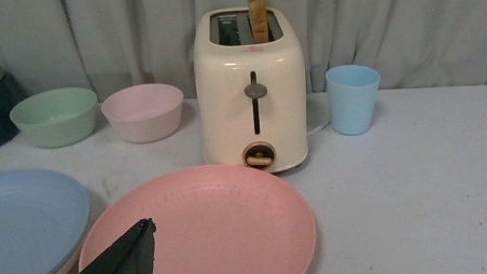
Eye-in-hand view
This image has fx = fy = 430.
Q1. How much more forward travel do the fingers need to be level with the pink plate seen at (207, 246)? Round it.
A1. 25 cm

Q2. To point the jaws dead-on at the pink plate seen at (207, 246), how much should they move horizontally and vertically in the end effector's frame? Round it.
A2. 8 cm left, 27 cm down

